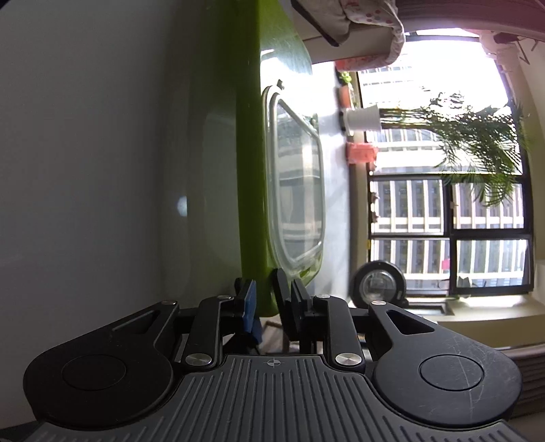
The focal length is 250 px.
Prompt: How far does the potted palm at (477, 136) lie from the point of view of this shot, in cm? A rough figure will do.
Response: Around 166 cm.

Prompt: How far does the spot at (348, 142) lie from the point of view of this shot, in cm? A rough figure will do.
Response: Around 263 cm.

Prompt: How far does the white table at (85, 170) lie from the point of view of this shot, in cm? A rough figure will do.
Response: Around 9 cm.

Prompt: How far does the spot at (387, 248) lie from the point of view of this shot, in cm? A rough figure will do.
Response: Around 266 cm.

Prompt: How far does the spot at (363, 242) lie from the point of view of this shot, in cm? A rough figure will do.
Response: Around 260 cm.

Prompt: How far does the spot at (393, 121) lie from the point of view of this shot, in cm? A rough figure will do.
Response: Around 222 cm.

